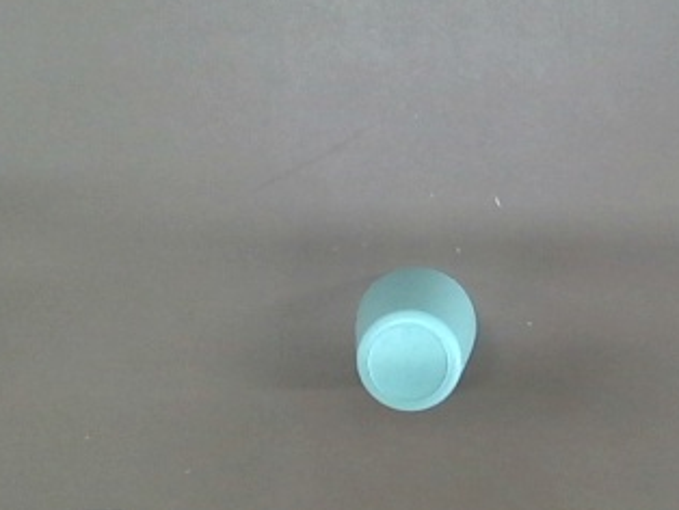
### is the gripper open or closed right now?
can't tell, no gripper in view

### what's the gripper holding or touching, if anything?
nothing that i can see

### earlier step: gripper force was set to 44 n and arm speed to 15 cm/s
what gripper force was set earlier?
the gripper force was set to 44 n.

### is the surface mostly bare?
yes, mostly bare

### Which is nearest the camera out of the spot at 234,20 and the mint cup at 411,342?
The mint cup at 411,342 is closer to the camera.

